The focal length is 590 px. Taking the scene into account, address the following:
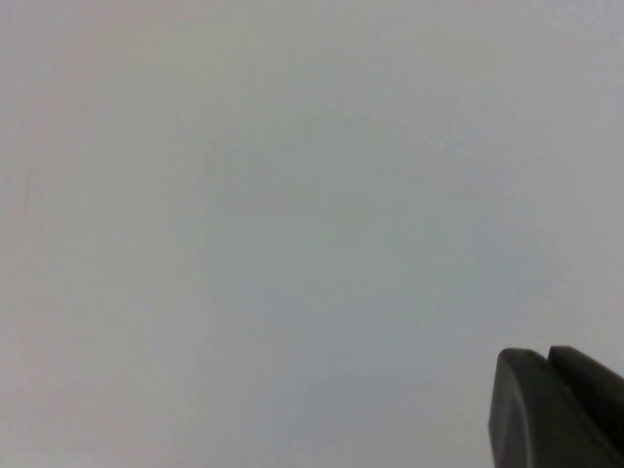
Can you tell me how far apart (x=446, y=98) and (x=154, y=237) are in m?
0.20

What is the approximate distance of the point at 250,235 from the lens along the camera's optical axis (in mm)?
363

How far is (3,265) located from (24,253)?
1.5cm

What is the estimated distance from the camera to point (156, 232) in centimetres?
36.6

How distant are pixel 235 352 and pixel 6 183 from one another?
17.6 cm

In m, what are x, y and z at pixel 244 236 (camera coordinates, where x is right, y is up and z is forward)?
(-0.043, 0.002, 0.363)

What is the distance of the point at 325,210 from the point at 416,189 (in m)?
0.06

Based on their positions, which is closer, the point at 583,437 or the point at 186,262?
the point at 583,437

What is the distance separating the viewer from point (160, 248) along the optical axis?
1.200ft

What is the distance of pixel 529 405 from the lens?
0.09m

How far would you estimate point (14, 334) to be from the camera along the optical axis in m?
0.37

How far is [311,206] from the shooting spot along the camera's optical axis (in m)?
0.36

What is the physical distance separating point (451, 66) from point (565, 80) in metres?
0.07

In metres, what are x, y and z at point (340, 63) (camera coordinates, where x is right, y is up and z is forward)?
(0.016, 0.107, 0.362)

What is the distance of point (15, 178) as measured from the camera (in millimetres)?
370

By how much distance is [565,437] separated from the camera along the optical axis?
0.08 m

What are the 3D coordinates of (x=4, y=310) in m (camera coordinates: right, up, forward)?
(-0.190, -0.043, 0.367)

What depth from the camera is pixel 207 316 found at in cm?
36.3

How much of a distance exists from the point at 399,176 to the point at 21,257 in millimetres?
237
